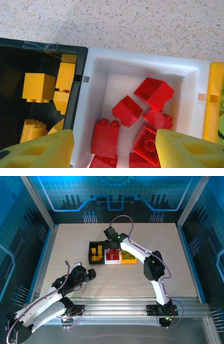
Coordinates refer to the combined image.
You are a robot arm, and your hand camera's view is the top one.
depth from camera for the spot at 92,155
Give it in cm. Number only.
19.4
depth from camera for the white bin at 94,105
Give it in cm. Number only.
16.6
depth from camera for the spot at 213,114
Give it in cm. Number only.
12.0
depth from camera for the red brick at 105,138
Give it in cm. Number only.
17.5
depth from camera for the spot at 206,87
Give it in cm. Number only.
12.4
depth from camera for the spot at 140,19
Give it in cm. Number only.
22.3
